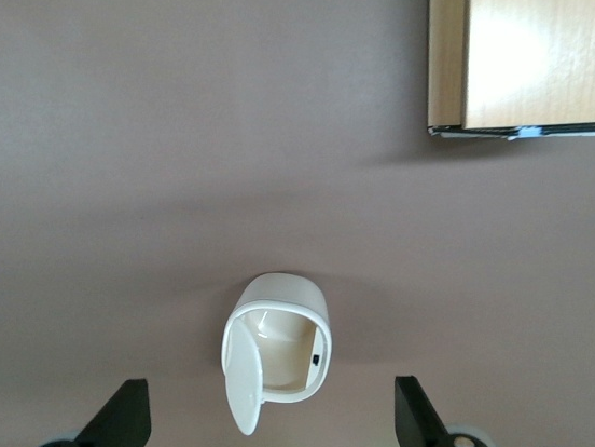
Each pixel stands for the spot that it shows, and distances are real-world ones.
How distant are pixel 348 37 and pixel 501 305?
443 millimetres

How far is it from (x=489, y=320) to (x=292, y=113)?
42.3 centimetres

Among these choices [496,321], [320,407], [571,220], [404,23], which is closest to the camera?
[404,23]

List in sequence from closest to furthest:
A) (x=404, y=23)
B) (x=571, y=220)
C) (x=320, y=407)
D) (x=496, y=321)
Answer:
1. (x=404, y=23)
2. (x=571, y=220)
3. (x=496, y=321)
4. (x=320, y=407)

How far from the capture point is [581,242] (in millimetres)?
588

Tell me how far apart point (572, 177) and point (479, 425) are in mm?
411

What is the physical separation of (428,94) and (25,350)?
741mm

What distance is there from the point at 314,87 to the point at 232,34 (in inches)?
5.13

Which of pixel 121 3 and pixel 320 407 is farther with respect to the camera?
pixel 320 407

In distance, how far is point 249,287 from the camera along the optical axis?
568 mm

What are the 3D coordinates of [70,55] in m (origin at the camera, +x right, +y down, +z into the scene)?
(-0.314, -0.232, 0.577)

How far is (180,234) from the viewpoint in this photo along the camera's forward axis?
0.62 metres

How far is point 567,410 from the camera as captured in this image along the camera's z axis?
64.3 centimetres

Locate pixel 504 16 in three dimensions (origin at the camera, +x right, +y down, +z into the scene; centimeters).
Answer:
(20.0, -19.9, 39.9)

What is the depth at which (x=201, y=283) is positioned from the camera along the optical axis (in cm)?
63.5

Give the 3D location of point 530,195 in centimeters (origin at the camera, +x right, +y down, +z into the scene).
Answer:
(32.9, -3.9, 57.9)

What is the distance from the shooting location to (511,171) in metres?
0.57

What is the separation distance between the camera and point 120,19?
1.848 feet

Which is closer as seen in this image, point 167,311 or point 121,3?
point 121,3

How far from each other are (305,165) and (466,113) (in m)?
0.23

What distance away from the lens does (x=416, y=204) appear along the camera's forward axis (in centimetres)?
59.1

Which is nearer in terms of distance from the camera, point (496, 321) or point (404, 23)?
point (404, 23)

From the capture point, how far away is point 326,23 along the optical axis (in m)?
0.55
